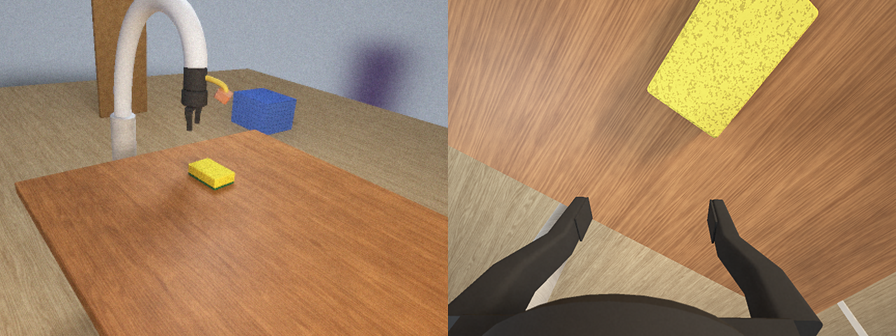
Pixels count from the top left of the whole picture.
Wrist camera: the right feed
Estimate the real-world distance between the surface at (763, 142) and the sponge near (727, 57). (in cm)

10.1 centimeters

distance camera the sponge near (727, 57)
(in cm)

15.5 centimeters

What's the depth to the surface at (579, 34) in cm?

17.4 centimeters

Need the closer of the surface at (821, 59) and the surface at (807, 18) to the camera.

The surface at (807, 18)

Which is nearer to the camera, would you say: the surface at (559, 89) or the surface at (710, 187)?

The surface at (559, 89)

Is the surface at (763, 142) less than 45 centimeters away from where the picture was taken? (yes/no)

Yes

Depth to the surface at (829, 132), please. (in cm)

21.9 centimeters

